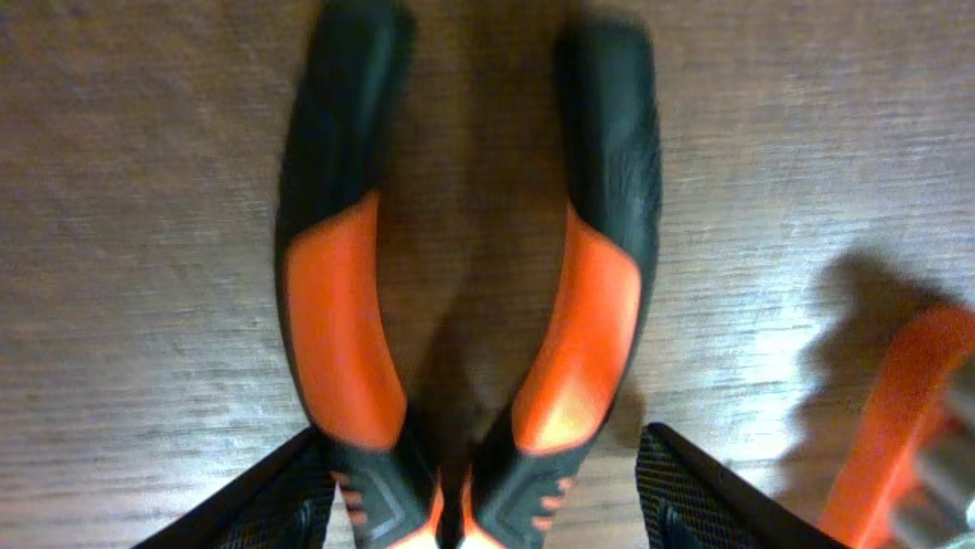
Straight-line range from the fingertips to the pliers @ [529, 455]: 0.020 m.
